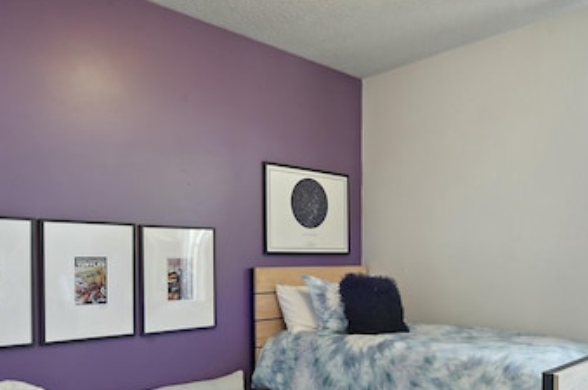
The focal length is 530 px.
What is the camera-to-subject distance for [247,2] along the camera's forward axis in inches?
125

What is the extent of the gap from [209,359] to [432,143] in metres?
2.13

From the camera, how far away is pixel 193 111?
3.36m

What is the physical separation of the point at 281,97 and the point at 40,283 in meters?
1.98

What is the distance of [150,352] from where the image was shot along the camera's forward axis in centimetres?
299

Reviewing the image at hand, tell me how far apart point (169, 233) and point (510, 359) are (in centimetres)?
198

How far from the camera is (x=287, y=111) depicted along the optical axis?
384cm

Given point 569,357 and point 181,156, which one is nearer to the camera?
point 569,357

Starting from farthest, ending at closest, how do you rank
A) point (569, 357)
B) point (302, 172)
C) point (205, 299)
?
point (302, 172)
point (205, 299)
point (569, 357)

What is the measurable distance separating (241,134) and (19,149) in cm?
132

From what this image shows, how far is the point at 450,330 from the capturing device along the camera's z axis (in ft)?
10.3

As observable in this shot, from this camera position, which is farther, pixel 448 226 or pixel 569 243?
pixel 448 226

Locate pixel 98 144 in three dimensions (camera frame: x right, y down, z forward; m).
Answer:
(-1.02, -0.25, 2.96)

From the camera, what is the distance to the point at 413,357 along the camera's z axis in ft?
8.01

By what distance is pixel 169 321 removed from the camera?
3065 mm

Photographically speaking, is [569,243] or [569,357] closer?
[569,357]

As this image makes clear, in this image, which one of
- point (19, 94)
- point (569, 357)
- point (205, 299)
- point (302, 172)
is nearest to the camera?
point (569, 357)

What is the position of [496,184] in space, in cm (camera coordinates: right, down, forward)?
(132, -6, 336)

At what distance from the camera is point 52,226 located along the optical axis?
2.72 metres

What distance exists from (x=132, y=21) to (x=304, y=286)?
189cm

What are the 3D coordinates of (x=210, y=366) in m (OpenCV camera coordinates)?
(-0.51, 1.07, 3.22)

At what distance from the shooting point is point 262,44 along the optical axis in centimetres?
376

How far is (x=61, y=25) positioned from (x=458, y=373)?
8.51ft
